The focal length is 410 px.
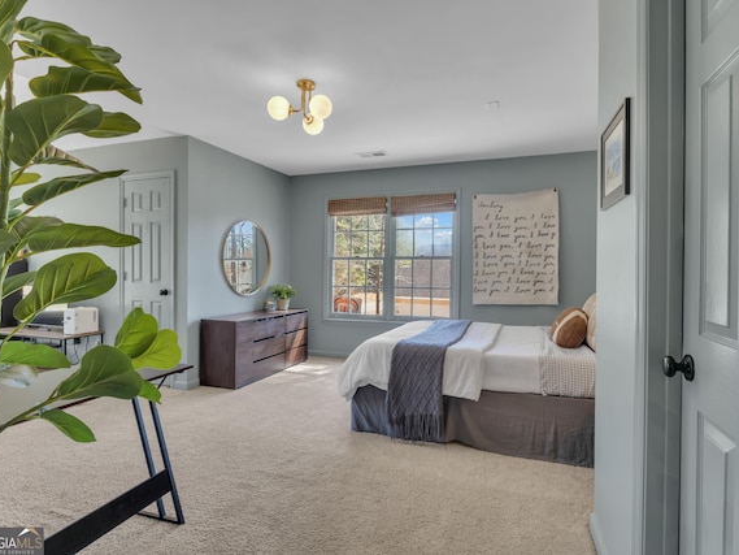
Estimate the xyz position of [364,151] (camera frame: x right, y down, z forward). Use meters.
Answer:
(-0.06, -1.43, 4.63)

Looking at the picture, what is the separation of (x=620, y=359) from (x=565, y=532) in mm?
984

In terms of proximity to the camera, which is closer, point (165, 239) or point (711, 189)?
point (711, 189)

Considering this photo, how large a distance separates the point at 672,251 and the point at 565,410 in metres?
1.73

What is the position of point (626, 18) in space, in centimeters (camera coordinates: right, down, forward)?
(85, -85, 133)

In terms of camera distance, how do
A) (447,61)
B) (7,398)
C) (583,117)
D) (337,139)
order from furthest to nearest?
(337,139) > (583,117) > (447,61) > (7,398)

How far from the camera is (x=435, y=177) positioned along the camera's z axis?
16.9ft

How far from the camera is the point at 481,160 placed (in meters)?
4.92

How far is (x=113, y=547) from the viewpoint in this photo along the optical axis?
177cm

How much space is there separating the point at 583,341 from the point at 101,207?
5.02 metres

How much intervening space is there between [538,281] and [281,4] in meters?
3.80

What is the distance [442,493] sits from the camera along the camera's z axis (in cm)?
220

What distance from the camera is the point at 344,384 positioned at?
10.0ft

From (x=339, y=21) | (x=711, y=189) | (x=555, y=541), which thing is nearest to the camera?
(x=711, y=189)

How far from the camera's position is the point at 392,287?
540 cm

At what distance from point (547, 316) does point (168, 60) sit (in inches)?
171

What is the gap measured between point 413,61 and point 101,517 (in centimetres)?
285

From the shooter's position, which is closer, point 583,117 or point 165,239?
point 583,117

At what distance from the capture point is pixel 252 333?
14.4 feet

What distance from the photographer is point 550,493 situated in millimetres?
2202

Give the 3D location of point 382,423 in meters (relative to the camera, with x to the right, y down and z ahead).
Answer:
(0.10, 1.07, 2.99)

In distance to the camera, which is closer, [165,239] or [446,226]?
[165,239]

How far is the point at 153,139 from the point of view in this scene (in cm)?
430
